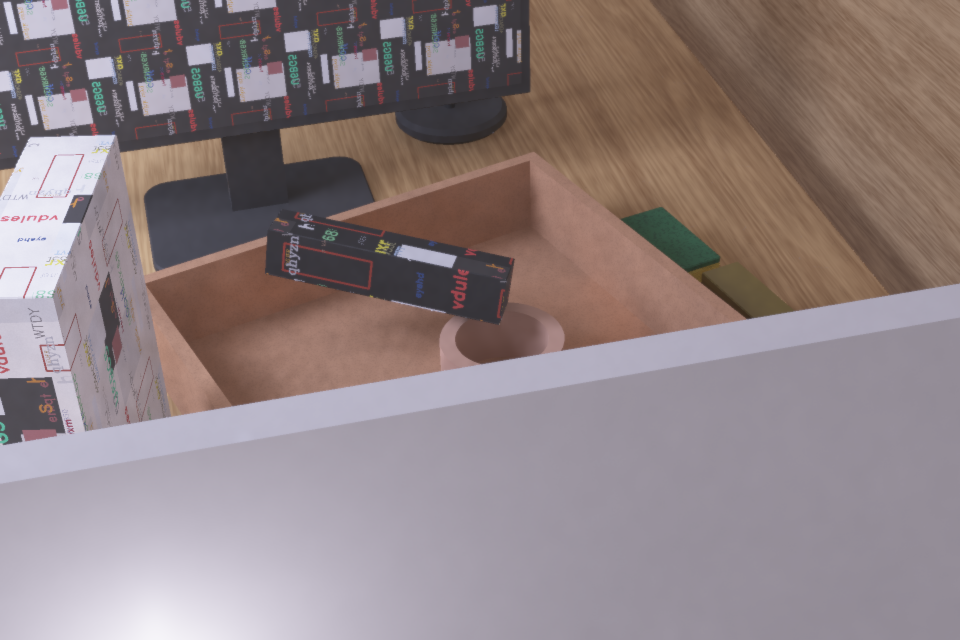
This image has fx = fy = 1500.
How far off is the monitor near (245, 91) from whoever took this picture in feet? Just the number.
4.5
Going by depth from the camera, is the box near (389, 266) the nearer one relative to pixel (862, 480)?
Nope
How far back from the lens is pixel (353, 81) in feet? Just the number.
4.6
